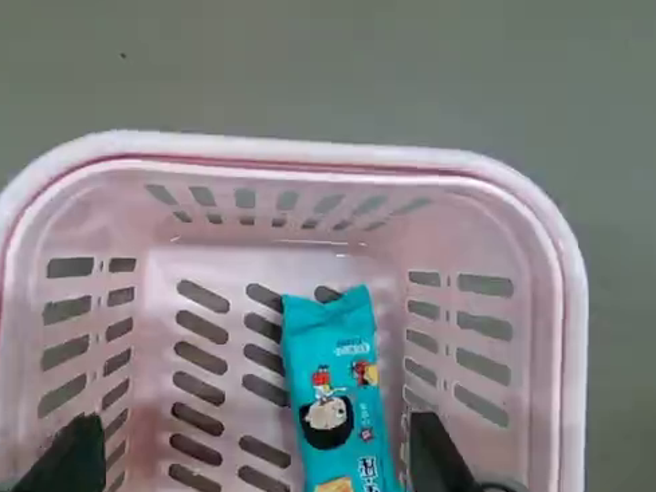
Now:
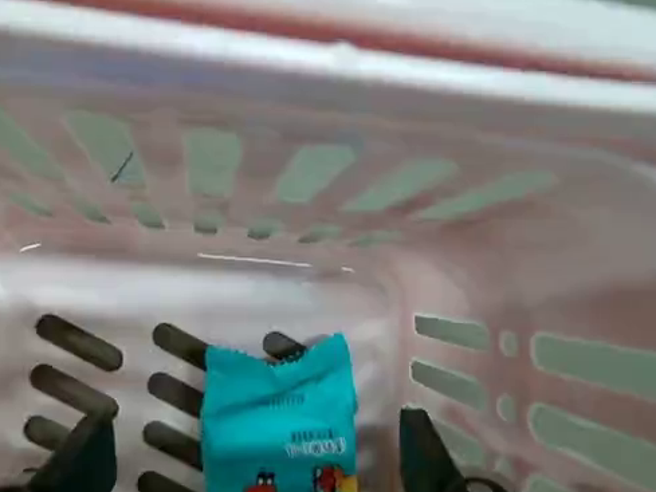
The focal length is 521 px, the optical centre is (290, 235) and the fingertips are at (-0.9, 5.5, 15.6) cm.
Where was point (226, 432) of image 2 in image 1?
[298, 343]
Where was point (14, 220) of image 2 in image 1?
[167, 225]
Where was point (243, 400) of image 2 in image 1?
[307, 324]
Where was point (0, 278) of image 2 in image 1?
[156, 259]
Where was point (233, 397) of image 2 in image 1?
[301, 323]
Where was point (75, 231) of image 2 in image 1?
[202, 229]
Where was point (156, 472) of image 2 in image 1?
[253, 374]
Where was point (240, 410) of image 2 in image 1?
[306, 330]
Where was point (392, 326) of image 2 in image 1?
[394, 278]
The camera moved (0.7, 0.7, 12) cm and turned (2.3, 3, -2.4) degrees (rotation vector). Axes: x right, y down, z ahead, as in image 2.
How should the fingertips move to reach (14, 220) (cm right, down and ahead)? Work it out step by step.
Match in image 1: (167, 225)
Lens distortion: small
With the camera's turn undone = (167, 225) rotated by (-2.3, -3, 2.4) degrees = (138, 240)
Parallax in x = 138 - 14 = 124 px
Pixels from centre = 138 - 290 = -152 px
Depth = (focal length * move right - pixels from centre * move ahead) / parallax = (521 * 0.7 - (-152) * 12) / 124 = (364.7 - (-1824)) / 124 = 2188.7 / 124 = 17.7 cm
Right of the camera = (x - centre x) * depth / focal length = (14 - 290) * 17.7 / 521 = -9.4 cm
Down from the camera = (y - centre y) * depth / focal length = (220 - 235) * 17.7 / 521 = -0.5 cm
Offset = (right, down, depth) - fingertips = (-9.4, -0.5, 17.7) - (-0.9, 5.5, 15.6) = (-8.5, -6.0, 2.1) cm
Between the fingers? no
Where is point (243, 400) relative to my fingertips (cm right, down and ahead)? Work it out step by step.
Match in image 1: (307, 324)
Lens distortion: small
With the camera's turn undone = (307, 324) rotated by (-2.3, -3, 2.4) degrees = (276, 346)
Parallax in y = 346 - 400 = -54 px
Pixels from centre = 346 - 235 = 111 px
Depth = (focal length * move down - pixels from centre * move ahead) / parallax = (521 * 0.7 - 111 * 12) / (-54) = (364.7 - 1332) / (-54) = -967.3 / (-54) = 17.9 cm
Right of the camera = (x - centre x) * depth / focal length = (243 - 290) * 17.9 / 521 = -1.6 cm
Down from the camera = (y - centre y) * depth / focal length = (400 - 235) * 17.9 / 521 = 5.7 cm
Offset = (right, down, depth) - fingertips = (-1.6, 5.7, 17.9) - (-0.9, 5.5, 15.6) = (-0.7, 0.2, 2.3) cm
Between the fingers? no
